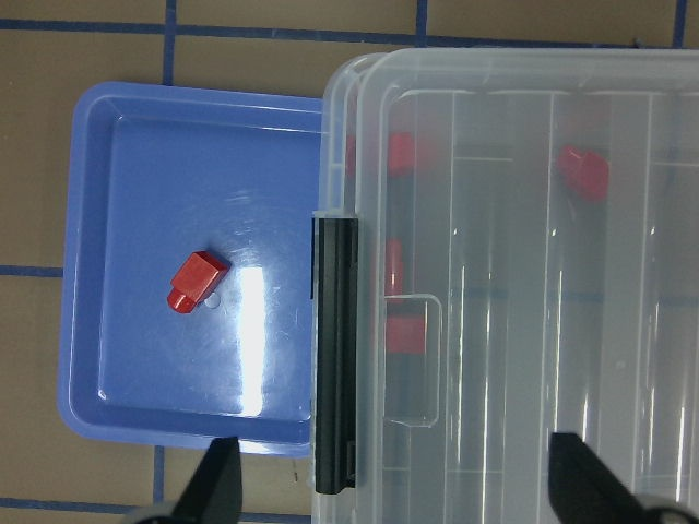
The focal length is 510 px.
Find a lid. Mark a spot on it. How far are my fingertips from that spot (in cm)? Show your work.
Where the fingertips would meet: at (391, 445), depth ≈ 16.0 cm
Lid: at (182, 171), depth ≈ 47.9 cm
Ahead = object depth - fingertip depth = 47.9 - 16.0 = 31.9 cm
Right of the fingertips ≈ -17.3 cm
Down from the fingertips ≈ -14.5 cm
Distance = √(ahead² + right² + down²) = √(31.9² + (-17.3)² + (-14.5)²) = 39.1 cm
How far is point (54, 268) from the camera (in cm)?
48.8
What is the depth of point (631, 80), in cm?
30.9
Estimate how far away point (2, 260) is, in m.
0.488
